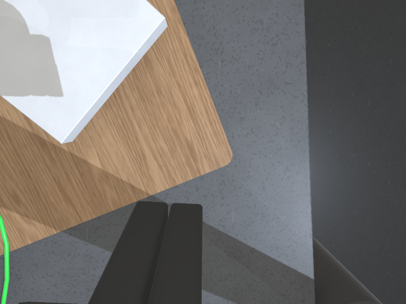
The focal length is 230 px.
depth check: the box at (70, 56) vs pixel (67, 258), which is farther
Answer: Pixel (67, 258).
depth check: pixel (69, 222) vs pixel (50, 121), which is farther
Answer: Pixel (69, 222).
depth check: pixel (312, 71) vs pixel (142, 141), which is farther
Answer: Pixel (312, 71).
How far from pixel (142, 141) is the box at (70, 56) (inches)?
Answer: 3.7 in.
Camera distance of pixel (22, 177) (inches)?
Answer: 9.1 in.
